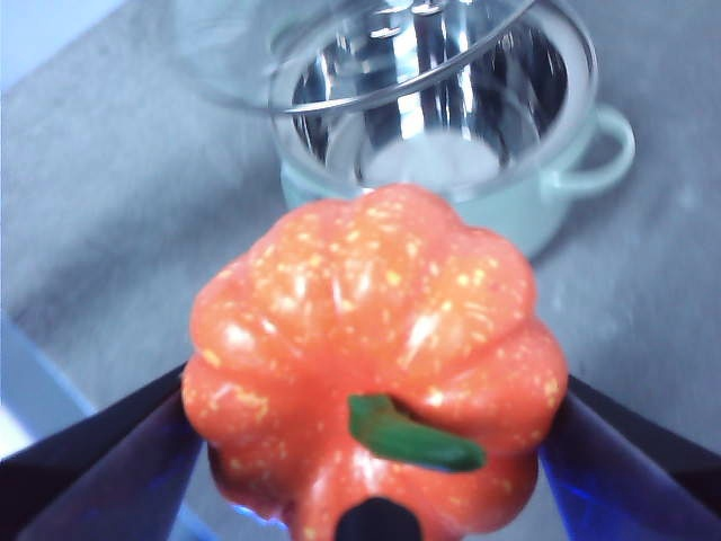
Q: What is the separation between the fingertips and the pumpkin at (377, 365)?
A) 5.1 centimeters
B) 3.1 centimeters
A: A
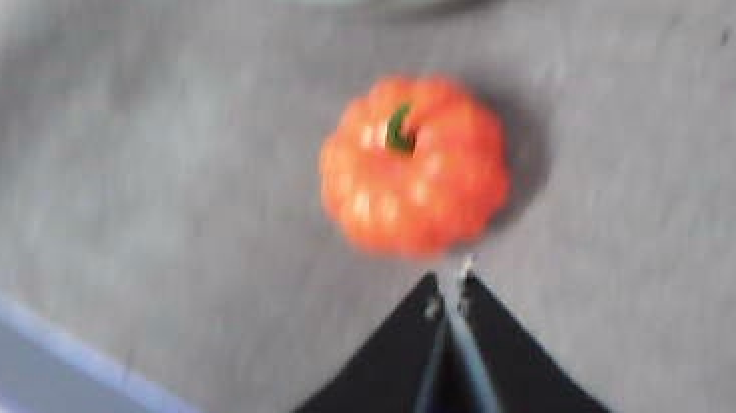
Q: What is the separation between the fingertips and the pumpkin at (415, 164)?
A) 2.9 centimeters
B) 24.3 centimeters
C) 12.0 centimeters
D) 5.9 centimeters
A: B
